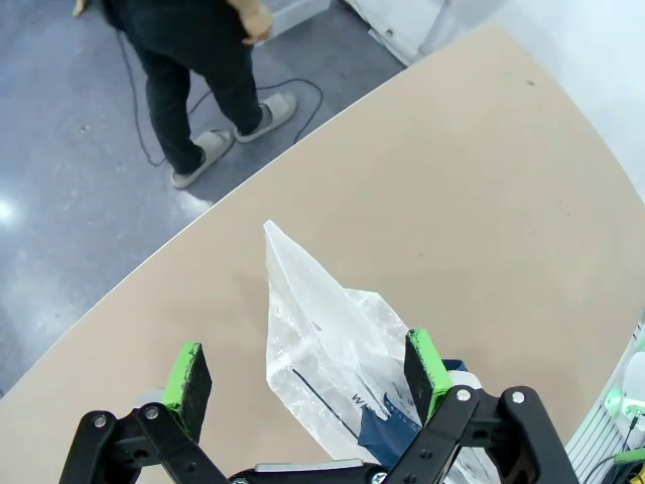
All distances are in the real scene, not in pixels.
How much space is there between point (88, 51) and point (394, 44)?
1527 mm

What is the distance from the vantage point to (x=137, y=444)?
3.32 inches

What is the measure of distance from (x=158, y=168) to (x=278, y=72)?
0.65m

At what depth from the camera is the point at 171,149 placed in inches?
44.24

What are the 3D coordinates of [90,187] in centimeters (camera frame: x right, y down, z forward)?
(-95.1, -24.4, 127.3)

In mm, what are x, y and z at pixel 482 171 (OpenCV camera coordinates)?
(224, -105, 473)

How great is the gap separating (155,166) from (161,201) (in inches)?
5.97

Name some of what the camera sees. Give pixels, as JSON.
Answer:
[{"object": "bag", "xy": [323, 339]}, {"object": "person", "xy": [197, 72]}]

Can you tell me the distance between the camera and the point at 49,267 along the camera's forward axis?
1191 millimetres

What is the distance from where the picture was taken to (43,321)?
1.15m

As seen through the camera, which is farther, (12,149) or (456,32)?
(12,149)

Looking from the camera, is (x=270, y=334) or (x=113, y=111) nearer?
(x=270, y=334)

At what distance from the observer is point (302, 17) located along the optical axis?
1500 millimetres

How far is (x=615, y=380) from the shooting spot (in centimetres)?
59.8

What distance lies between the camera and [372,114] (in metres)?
0.47

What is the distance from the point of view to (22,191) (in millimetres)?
1234

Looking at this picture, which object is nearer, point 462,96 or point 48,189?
point 462,96

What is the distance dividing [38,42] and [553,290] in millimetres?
2523
